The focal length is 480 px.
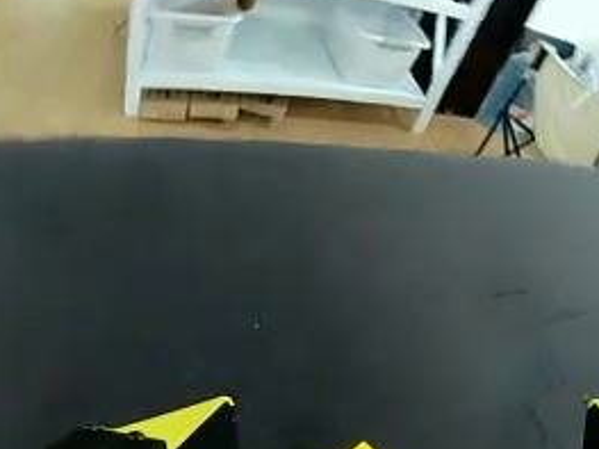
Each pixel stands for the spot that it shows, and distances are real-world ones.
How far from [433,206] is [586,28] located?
261.2 centimetres

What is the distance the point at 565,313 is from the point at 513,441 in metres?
0.151

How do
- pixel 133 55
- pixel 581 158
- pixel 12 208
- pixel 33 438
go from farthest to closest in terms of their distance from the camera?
pixel 133 55, pixel 581 158, pixel 12 208, pixel 33 438

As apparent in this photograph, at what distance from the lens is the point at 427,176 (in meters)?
0.466

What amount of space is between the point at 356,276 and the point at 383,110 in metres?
1.681

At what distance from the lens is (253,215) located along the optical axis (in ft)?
1.243

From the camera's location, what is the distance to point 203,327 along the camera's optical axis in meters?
0.303

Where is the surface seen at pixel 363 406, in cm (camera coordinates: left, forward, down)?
(-3.7, 28.6, 11.5)

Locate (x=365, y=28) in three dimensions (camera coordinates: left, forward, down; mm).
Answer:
(-218, 1652, -721)

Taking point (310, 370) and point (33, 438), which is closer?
point (33, 438)

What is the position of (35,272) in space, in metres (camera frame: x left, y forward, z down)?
(0.186, 0.297, 0.031)

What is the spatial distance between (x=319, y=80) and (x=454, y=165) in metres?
1.275

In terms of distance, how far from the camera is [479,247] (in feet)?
1.353

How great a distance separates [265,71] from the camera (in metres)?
1.639

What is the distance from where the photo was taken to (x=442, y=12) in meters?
1.504

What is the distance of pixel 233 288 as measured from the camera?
1.076ft

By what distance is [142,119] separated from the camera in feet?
5.257

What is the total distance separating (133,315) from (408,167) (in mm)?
301

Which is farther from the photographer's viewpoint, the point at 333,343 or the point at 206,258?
the point at 206,258

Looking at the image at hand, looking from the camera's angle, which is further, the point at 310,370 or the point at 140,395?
the point at 310,370

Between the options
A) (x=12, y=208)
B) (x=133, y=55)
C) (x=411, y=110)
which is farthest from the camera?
(x=411, y=110)

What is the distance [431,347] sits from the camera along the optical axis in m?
0.328

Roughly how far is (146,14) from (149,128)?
39.5cm
